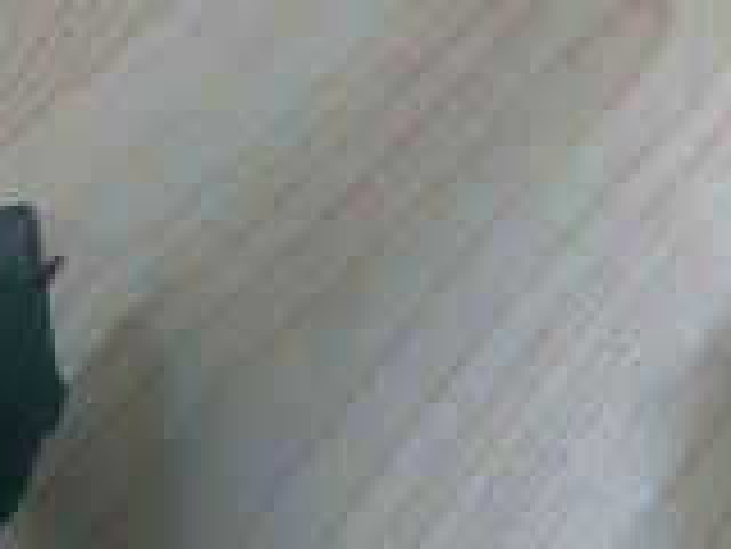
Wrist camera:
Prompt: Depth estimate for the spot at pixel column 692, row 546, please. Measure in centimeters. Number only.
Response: 9.8

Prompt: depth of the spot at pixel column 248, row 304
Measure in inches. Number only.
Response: 4.2

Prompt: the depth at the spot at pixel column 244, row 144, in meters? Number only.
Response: 0.116

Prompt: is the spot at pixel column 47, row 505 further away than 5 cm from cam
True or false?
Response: True.

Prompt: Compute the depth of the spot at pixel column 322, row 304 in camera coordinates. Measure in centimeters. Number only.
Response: 10.8

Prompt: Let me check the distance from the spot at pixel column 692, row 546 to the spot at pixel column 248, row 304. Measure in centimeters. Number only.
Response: 5.2

